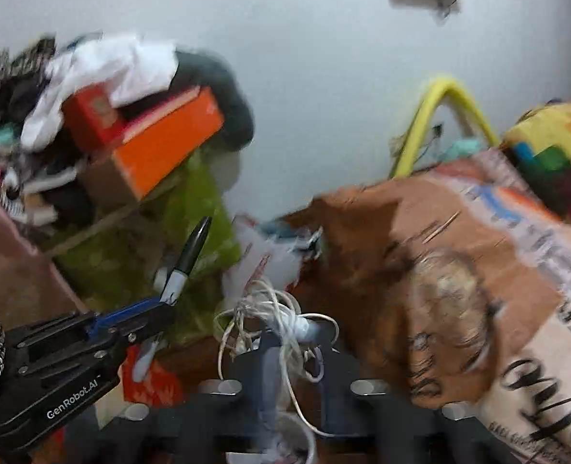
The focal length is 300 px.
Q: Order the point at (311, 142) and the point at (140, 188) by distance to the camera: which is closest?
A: The point at (140, 188).
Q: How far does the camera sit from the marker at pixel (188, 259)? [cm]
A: 20.3 cm.
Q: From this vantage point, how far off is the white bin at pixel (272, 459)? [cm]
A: 58.4 cm.
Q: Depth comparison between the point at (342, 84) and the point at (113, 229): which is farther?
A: The point at (342, 84).
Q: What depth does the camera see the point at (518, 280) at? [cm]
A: 32.8 cm.
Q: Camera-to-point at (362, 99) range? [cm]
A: 105.7 cm.
